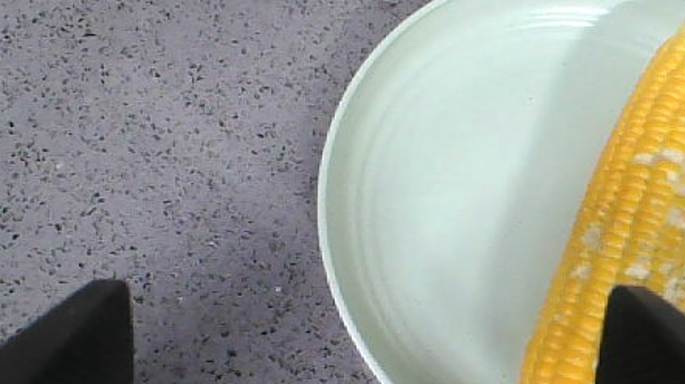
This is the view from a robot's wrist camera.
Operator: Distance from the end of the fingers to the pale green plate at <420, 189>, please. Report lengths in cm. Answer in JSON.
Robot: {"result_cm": 17.2}
